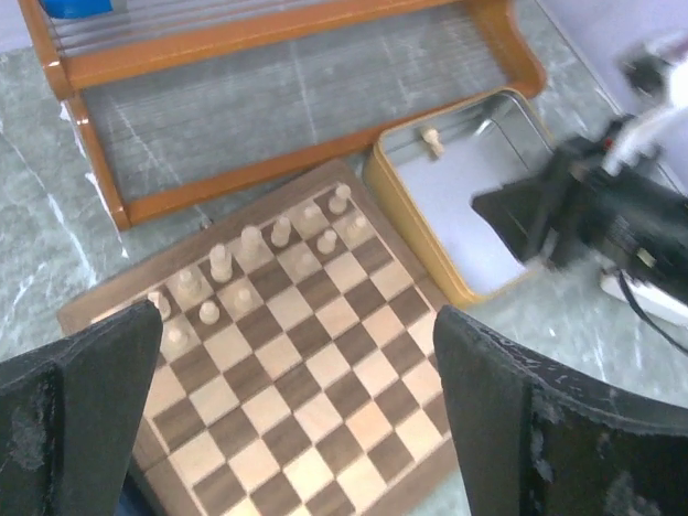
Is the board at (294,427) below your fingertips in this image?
yes

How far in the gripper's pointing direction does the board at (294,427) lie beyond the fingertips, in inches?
2.0 inches

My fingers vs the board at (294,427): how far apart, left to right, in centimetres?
left 1.1 centimetres

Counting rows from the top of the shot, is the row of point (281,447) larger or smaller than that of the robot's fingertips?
larger

